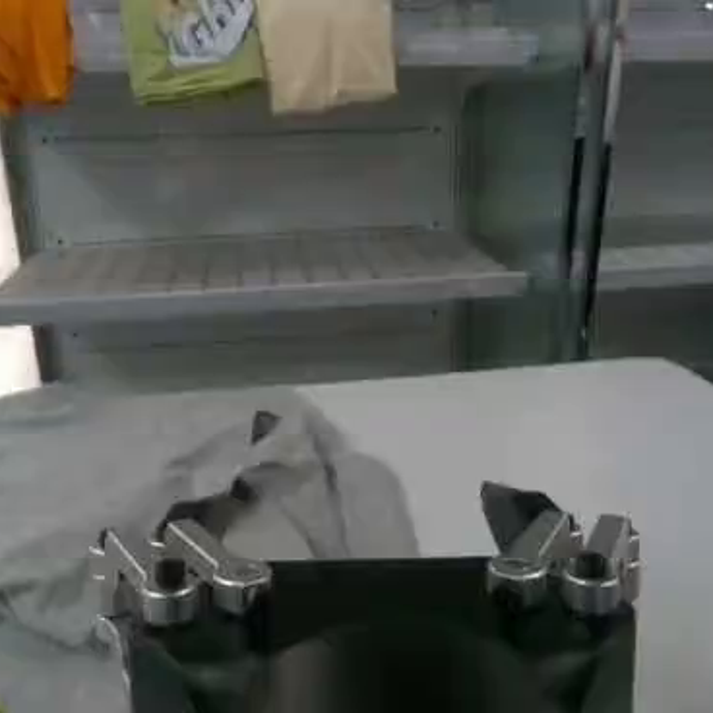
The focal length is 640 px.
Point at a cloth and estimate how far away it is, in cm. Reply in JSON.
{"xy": [330, 62], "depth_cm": 92.5}
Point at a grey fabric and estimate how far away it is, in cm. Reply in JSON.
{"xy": [8, 475], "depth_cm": 40.8}
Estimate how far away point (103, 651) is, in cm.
27.4
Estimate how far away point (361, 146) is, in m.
1.332
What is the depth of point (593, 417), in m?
0.467
